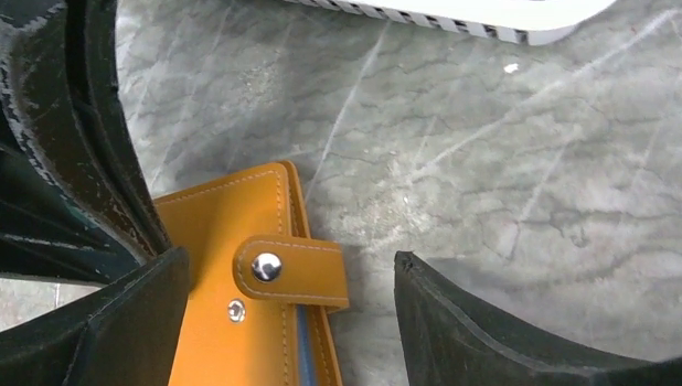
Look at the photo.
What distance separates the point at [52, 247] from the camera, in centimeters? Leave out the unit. 15.7
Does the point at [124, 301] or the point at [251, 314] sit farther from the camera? point at [251, 314]
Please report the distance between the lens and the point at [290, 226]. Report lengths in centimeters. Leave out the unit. 17.1
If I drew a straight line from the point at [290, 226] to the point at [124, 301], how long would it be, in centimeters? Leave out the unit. 8.0
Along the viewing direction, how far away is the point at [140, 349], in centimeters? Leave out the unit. 10.3
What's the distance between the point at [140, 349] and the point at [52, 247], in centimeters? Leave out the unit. 7.9
